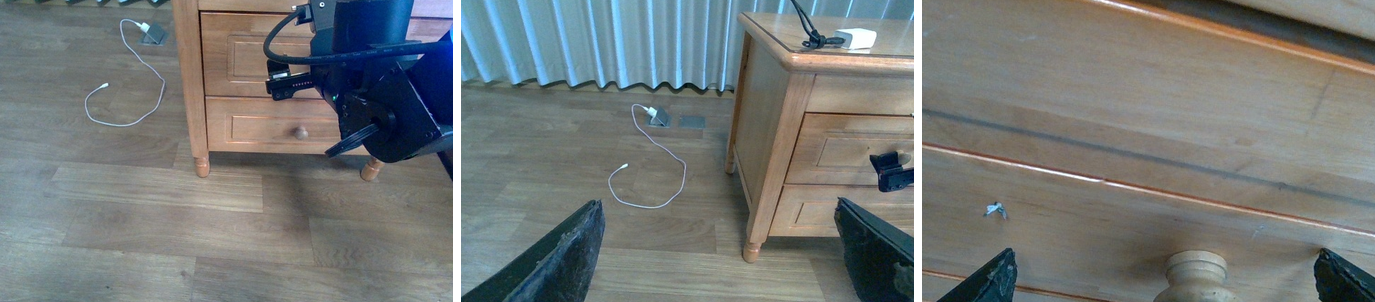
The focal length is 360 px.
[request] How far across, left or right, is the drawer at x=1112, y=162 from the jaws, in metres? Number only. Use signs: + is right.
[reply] -0.012
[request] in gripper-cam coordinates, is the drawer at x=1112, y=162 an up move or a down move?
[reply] up
